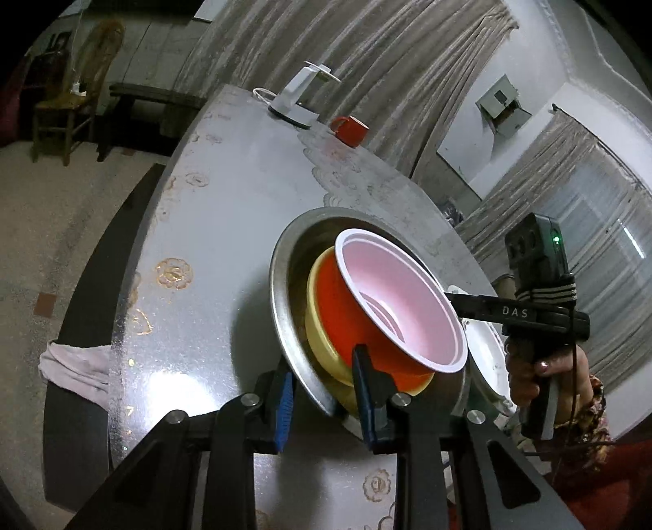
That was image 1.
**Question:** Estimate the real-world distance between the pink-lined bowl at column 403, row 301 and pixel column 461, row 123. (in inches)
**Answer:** 110.4

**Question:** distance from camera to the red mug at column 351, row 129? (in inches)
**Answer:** 26.5

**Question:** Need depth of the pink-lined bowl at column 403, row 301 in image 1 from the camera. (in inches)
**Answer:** 7.9

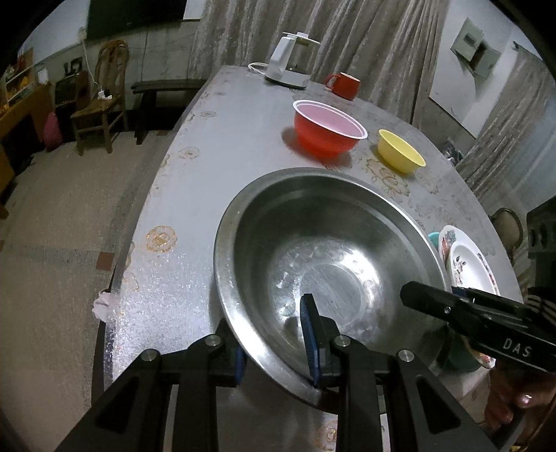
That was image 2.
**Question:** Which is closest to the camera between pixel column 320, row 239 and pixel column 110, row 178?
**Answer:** pixel column 320, row 239

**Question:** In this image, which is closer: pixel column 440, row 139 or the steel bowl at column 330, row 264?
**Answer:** steel bowl at column 330, row 264

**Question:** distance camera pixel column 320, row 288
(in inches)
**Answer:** 6.2

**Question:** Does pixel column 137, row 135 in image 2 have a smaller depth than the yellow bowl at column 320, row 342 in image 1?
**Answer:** No

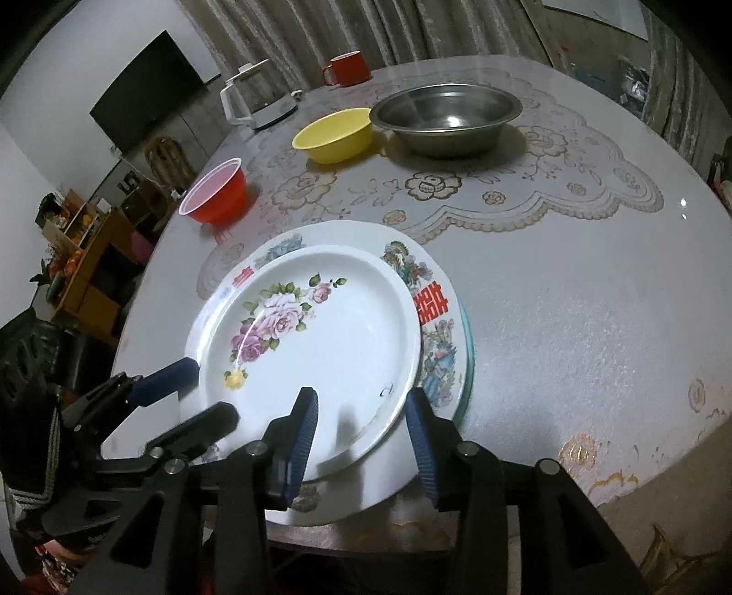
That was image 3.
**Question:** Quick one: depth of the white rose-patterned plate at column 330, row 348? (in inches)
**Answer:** 7.0

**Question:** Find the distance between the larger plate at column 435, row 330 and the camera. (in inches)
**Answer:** 5.5

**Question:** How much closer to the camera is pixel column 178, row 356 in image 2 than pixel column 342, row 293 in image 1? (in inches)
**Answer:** 2.1

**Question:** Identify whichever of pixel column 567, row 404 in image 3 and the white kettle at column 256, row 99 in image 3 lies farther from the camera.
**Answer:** white kettle at column 256, row 99 in image 3

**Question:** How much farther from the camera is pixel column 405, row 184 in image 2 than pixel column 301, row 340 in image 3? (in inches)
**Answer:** 5.3

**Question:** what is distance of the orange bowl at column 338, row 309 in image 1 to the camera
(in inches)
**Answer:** 4.8

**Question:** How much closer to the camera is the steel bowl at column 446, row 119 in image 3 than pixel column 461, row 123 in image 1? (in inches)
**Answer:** 64.8

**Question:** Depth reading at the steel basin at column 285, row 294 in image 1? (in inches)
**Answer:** 4.5

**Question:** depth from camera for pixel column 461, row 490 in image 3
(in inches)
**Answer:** 2.5

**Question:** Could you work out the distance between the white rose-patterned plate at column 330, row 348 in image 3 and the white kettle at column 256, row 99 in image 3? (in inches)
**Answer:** 26.0

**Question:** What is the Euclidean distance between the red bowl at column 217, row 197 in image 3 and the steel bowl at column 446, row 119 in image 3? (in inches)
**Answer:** 12.3

